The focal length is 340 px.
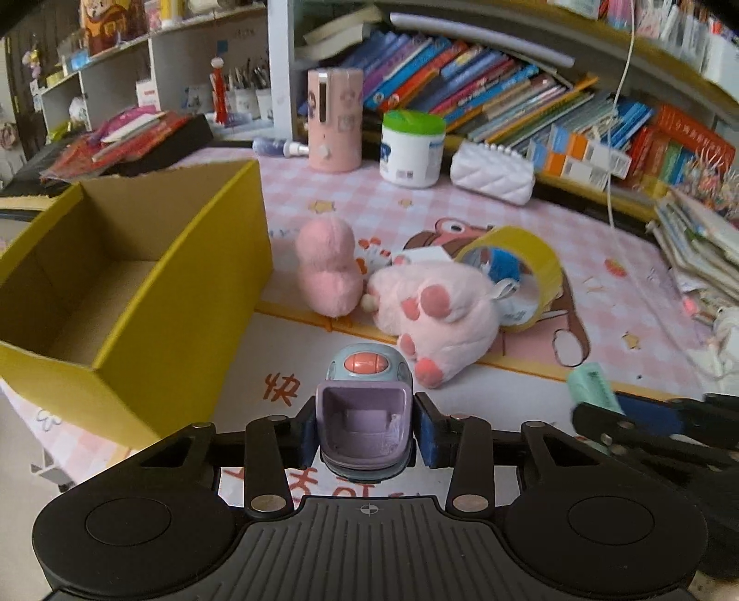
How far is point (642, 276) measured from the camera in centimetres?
39.0

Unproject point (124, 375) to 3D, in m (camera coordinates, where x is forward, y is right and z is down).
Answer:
(0.132, -0.118, 0.027)

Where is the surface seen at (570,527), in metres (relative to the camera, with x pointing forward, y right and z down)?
(0.047, 0.037, 0.038)

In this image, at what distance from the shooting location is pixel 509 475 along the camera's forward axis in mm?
207

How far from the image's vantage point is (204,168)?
276 mm

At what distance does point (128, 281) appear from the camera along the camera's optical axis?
1.073 ft

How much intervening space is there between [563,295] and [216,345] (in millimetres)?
351

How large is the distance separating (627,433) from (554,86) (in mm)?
594

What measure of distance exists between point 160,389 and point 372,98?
2.028 ft

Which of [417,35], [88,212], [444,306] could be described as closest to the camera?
[444,306]

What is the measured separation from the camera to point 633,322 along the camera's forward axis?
323 mm

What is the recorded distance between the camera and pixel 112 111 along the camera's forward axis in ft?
2.529

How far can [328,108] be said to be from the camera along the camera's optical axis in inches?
17.19

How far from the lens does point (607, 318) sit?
32.5cm

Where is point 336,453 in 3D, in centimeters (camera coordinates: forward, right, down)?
(11.8, -1.3, 4.9)

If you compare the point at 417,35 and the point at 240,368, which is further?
the point at 417,35

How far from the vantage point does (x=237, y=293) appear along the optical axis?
0.889ft

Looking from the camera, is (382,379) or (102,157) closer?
(382,379)

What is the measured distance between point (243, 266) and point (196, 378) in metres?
0.109

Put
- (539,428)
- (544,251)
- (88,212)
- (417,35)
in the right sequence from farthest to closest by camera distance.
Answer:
(417,35)
(88,212)
(544,251)
(539,428)

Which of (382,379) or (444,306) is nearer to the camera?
(382,379)

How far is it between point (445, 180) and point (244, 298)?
386 mm

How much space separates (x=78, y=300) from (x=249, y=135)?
556 millimetres
